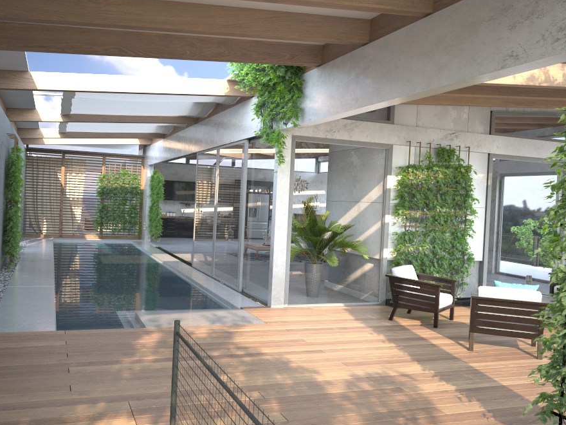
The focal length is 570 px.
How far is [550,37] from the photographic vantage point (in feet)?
13.2

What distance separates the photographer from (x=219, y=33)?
18.9 feet

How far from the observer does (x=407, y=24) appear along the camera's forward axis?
223 inches

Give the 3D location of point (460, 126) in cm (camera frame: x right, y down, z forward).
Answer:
(306, -149, 997)

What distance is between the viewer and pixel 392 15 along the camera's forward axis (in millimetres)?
5910

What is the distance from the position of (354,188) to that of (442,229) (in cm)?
171

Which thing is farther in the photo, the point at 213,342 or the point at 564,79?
the point at 564,79

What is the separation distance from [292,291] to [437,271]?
2598 mm

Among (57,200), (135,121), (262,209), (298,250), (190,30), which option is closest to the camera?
(190,30)

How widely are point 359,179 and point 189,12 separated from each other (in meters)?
4.53

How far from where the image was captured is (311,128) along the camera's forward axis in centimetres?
886

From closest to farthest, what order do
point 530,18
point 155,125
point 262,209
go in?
1. point 530,18
2. point 262,209
3. point 155,125

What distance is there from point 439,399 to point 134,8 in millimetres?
4486

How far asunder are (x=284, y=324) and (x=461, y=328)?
2.47 metres

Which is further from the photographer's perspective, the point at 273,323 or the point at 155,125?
the point at 155,125

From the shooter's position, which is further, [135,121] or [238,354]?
[135,121]

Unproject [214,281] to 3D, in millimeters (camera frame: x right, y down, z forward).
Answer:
(-1365, 1376, 11319)

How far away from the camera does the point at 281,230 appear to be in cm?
873

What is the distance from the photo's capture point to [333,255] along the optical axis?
9.15 metres

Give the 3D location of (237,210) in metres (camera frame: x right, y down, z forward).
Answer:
(-0.85, -0.04, 10.50)

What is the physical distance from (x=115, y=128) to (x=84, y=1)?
36.4ft

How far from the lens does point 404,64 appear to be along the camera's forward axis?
18.5 ft

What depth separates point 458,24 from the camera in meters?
4.91
